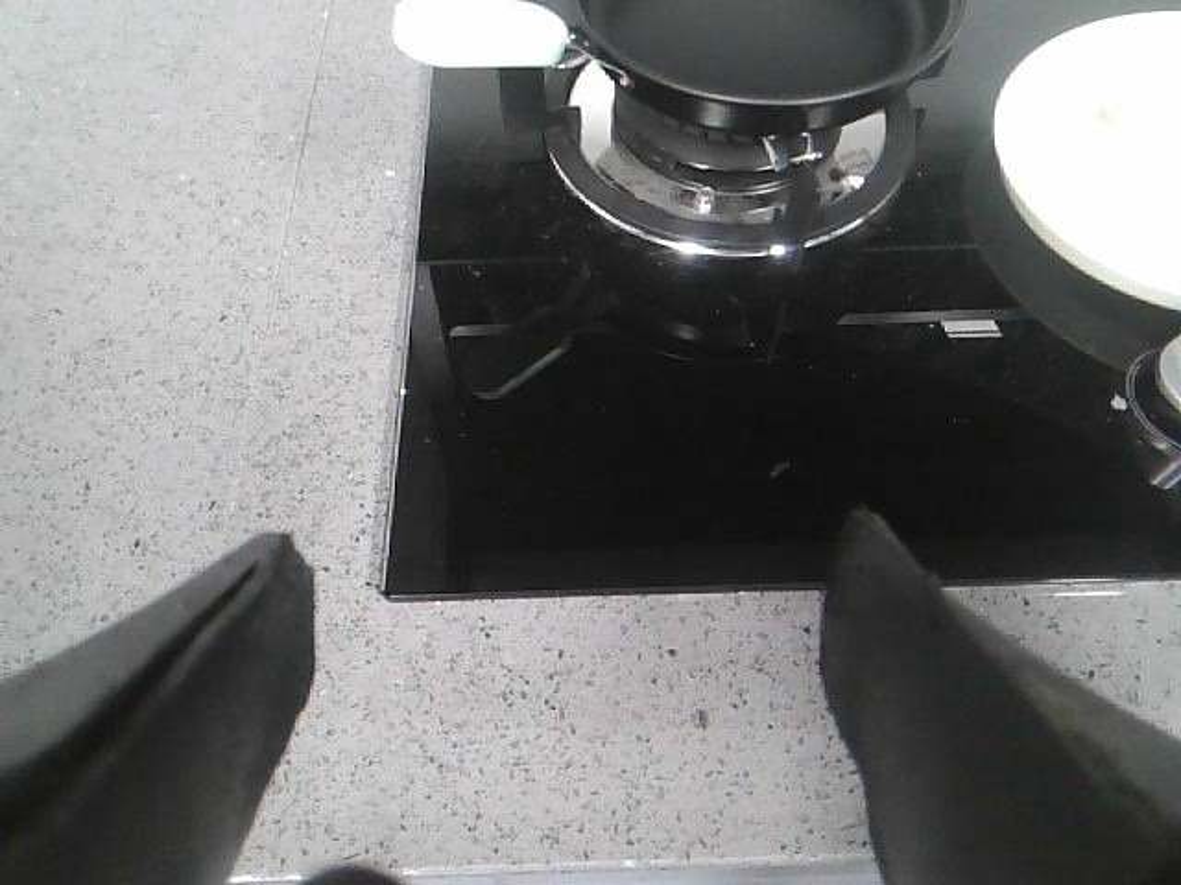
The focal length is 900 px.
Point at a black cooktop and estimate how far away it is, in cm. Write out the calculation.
Pixel: (703, 413)
Edge pixels: (412, 308), (1095, 287)
Size in pixels = √((1095 − 412)² + (308 − 287)²) = 683 px
True size ≈ 29.6 cm
Depth = focal length × true size ÷ size in pixels = 900 × 29.6 ÷ 683 = 39.0 cm
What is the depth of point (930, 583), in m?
0.094
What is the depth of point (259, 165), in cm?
44.2
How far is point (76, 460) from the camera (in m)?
0.354
